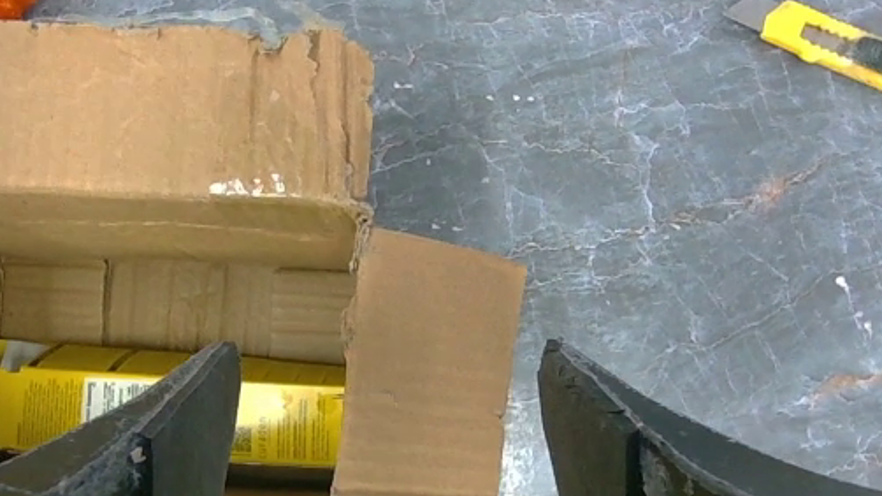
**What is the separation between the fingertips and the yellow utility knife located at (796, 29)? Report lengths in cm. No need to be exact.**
31 cm.

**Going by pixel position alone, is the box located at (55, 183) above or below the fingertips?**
Above.

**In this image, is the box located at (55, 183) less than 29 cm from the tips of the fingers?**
Yes.

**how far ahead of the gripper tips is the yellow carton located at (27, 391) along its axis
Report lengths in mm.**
76 mm.

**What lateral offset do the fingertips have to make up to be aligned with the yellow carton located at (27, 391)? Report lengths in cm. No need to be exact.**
Left: 16 cm.

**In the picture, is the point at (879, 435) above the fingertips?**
No.

